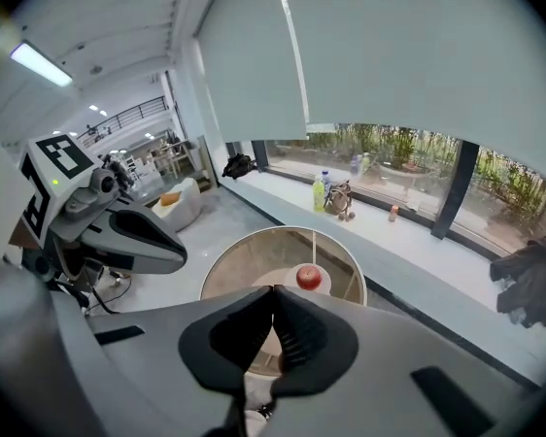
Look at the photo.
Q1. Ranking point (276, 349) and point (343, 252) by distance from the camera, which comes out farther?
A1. The more distant is point (343, 252).

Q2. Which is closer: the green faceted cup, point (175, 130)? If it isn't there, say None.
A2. None

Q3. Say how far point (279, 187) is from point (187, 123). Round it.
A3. Close to 126 inches.

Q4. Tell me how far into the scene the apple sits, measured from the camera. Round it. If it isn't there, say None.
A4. It's about 17 inches away.

